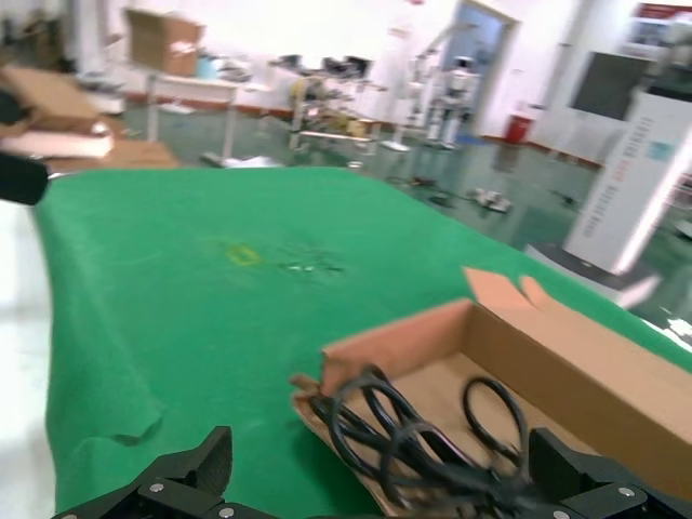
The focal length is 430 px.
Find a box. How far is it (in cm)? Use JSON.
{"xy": [164, 40], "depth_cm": 277.9}
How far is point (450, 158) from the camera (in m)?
5.63
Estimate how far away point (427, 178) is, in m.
4.51
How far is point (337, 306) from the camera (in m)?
0.44
